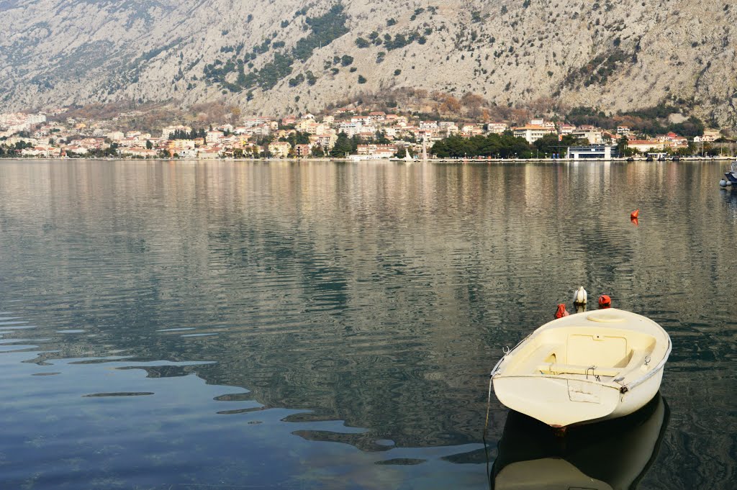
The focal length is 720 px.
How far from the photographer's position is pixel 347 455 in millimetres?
10195

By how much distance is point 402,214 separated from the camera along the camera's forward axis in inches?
1754

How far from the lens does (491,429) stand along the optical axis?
11.0m

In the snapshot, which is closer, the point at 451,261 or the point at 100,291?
the point at 100,291

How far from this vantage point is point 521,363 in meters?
11.6

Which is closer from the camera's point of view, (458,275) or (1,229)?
(458,275)

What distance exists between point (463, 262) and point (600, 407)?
16.5m

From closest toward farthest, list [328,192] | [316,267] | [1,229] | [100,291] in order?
[100,291] → [316,267] → [1,229] → [328,192]

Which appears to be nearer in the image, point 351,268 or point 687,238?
point 351,268

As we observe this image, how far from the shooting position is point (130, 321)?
58.5 feet

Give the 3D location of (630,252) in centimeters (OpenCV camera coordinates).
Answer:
(1035, 31, 2862)

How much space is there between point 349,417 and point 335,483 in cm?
219

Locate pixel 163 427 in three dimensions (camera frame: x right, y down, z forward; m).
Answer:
(-3.16, 2.81, 11.13)

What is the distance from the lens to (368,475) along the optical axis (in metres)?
9.55

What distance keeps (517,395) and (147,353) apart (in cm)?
840

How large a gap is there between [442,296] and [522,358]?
28.5 ft

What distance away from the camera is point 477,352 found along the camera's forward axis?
1491 centimetres

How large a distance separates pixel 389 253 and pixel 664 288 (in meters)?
10.7

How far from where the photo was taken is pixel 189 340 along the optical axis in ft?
52.8

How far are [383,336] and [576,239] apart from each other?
18.5 meters

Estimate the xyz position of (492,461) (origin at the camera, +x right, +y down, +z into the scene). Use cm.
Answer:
(173, 302, 1008)

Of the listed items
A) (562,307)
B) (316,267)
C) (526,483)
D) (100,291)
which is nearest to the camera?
(526,483)

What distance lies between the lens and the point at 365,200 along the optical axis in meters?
56.0
